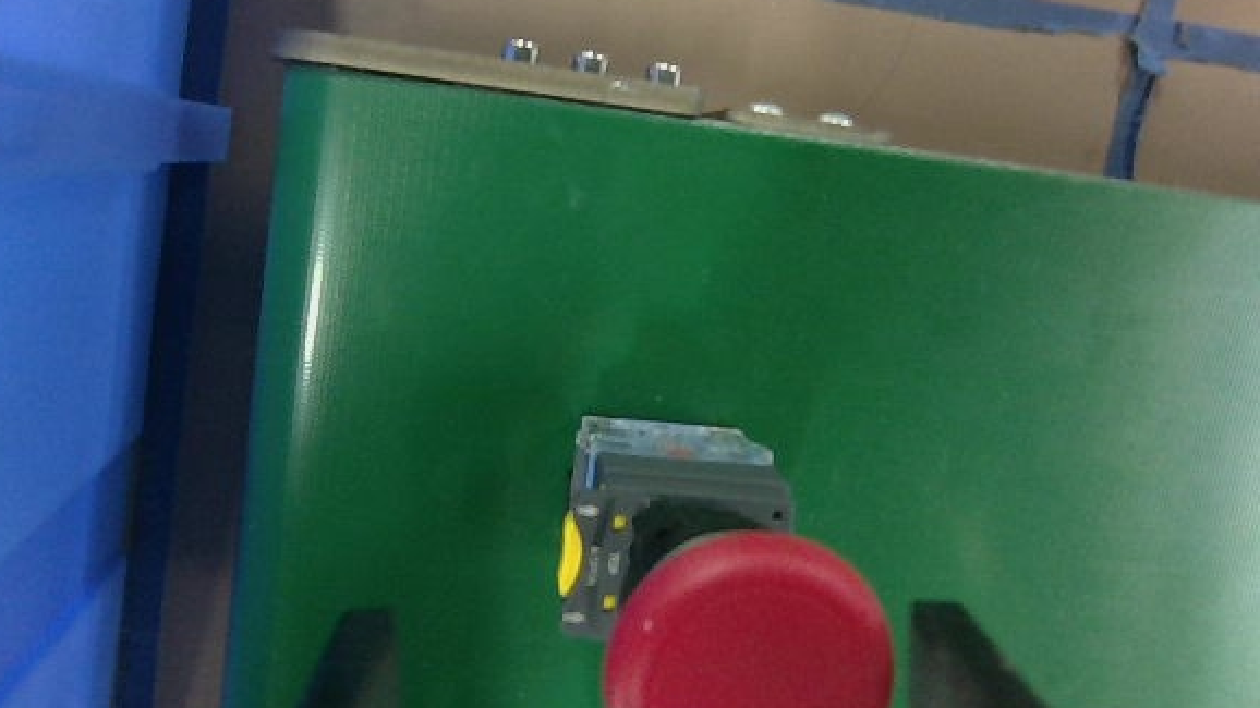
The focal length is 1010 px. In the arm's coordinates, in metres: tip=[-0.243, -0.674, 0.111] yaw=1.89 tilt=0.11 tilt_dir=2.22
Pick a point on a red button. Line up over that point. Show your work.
Red button: at (748, 656)
Spot straight below the gripper: (646, 647)
Error right in the picture: about 0.011 m
Error up in the picture: about 0.007 m
Picture right, in the arm's axes = (cos(yaw), sin(yaw)) = (cos(1.89), sin(1.89)) = (-0.314, 0.949)
Picture up, in the arm's axes = (-sin(yaw), cos(yaw)) = (-0.949, -0.314)
Move = error right * picture right + error up * picture up = 0.011 * (-0.314, 0.949) + 0.007 * (-0.949, -0.314) = (-0.010, 0.008) m
Goal = tip + move = (-0.243, -0.674) + (-0.010, 0.008) = (-0.253, -0.666) m
Distance to move = sqrt((-0.010)^2 + 0.008^2) = 0.013 m
Lined up before moving (within 0.02 m)? 0.013 < 0.02, so yes
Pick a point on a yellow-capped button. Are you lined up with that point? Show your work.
Yellow-capped button: at (570, 565)
Spot straight below the gripper: (646, 647)
Error right in the picture: about -0.010 m
Error up in the picture: about 0.005 m
Picture right, in the arm's axes = (cos(yaw), sin(yaw)) = (cos(1.89), sin(1.89)) = (-0.314, 0.949)
Picture up, in the arm's axes = (-sin(yaw), cos(yaw)) = (-0.949, -0.314)
Move = error right * picture right + error up * picture up = -0.010 * (-0.314, 0.949) + 0.005 * (-0.949, -0.314) = (-0.002, -0.011) m
Goal = tip + move = (-0.243, -0.674) + (-0.002, -0.011) = (-0.245, -0.685) m
Distance to move = sqrt((-0.002)^2 + (-0.011)^2) = 0.011 m
Lined up (within 0.02 m)? 0.011 < 0.02, so yes
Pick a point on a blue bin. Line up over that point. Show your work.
Blue bin: at (18, 641)
Spot straight below the gripper: (646, 647)
Error right in the picture: about -0.113 m
Error up in the picture: about -0.009 m
Picture right, in the arm's axes = (cos(yaw), sin(yaw)) = (cos(1.89), sin(1.89)) = (-0.314, 0.949)
Picture up, in the arm's axes = (-sin(yaw), cos(yaw)) = (-0.949, -0.314)
Move = error right * picture right + error up * picture up = -0.113 * (-0.314, 0.949) + (-0.009) * (-0.949, -0.314) = (0.044, -0.104) m
Goal = tip + move = (-0.243, -0.674) + (0.044, -0.104) = (-0.199, -0.778) m
Distance to move = sqrt(0.044^2 + (-0.104)^2) = 0.113 m
Lined up before moving (within 0.02 m)? 0.113 >= 0.02, so no
